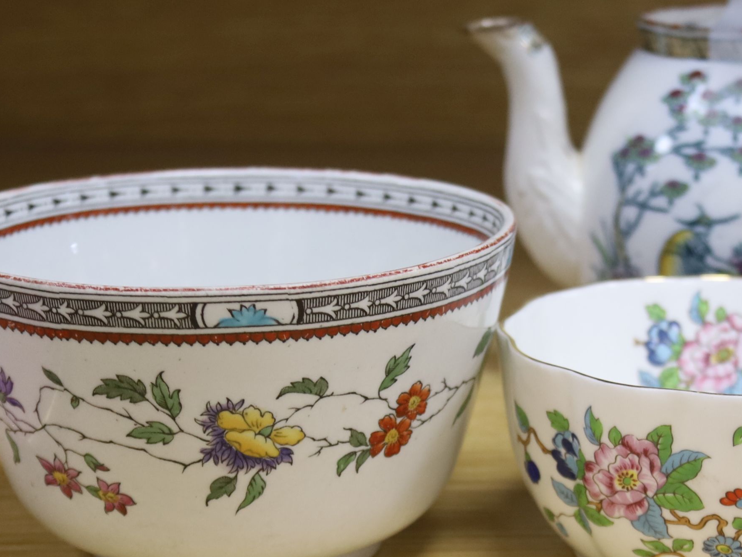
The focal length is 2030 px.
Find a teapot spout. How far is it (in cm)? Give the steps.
Pixel: (537, 146)
Opposite edges: (512, 18), (565, 285)
Apparent span = √((565 − 512)² + (285 − 18)²) = 272 px
Actual span ≈ 8.6 cm
Distance from the camera = focal length × actual span ÷ apparent span = 2030 × 8.6 ÷ 272 = 64.2 cm
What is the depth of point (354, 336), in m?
0.470
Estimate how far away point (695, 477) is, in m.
0.477
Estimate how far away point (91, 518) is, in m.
0.492
